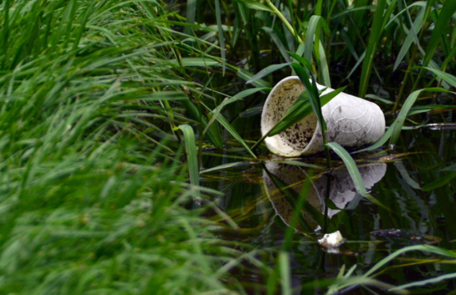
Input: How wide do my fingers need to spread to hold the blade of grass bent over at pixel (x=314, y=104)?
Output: 8mm.
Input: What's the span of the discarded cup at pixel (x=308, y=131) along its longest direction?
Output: 126mm.
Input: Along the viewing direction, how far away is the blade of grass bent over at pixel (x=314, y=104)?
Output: 683mm.
